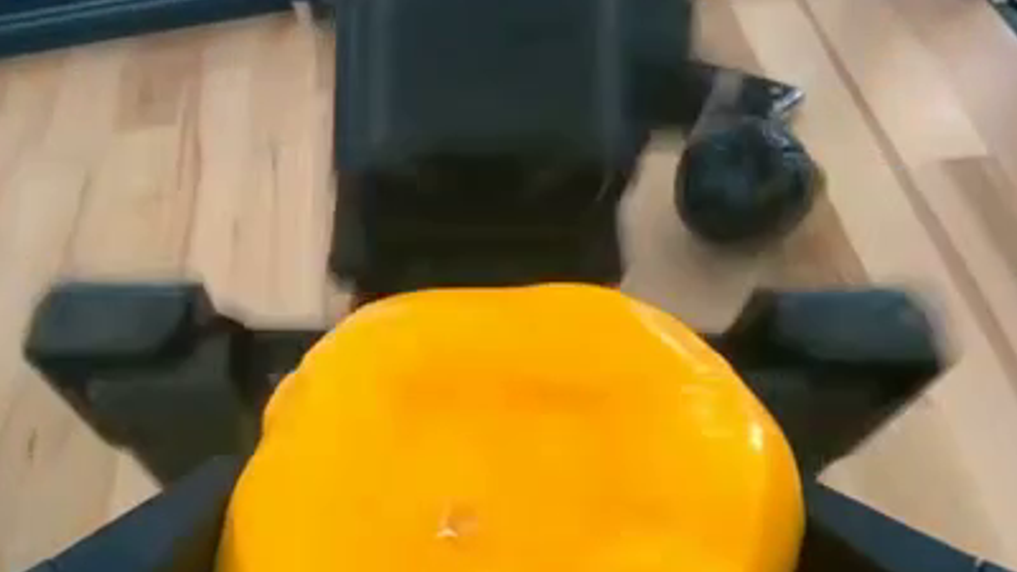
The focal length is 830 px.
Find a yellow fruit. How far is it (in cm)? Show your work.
Pixel: (509, 547)
Edge pixels: (225, 542), (797, 542)
Span in the image = 797 − 225 = 572 px
Actual span ≈ 5.6 cm
Depth = focal length × actual span ÷ span in the image = 830 × 5.6 ÷ 572 = 8.1 cm
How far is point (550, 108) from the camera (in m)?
0.128
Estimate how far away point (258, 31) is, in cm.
56.2
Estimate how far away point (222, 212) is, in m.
0.462
